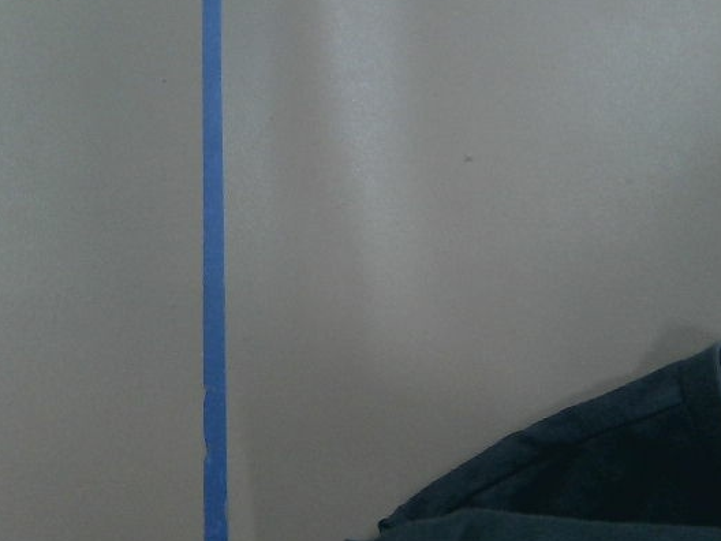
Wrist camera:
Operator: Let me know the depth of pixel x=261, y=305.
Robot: I'd estimate 28.4 centimetres.
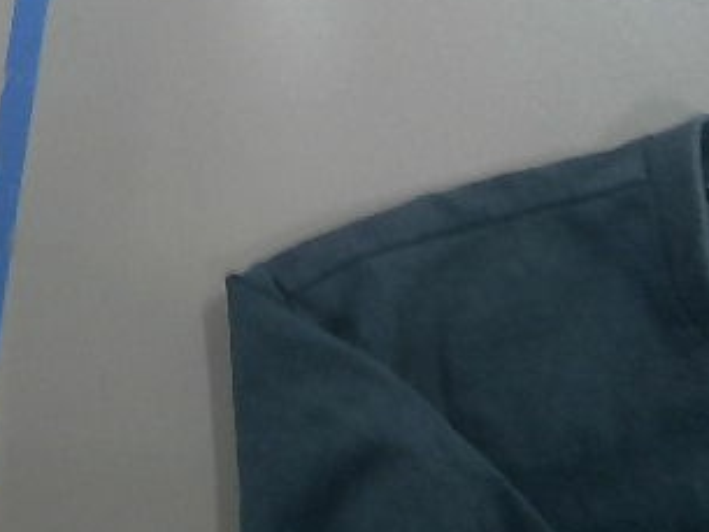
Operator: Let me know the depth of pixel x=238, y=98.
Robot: I'd estimate 32.6 centimetres.
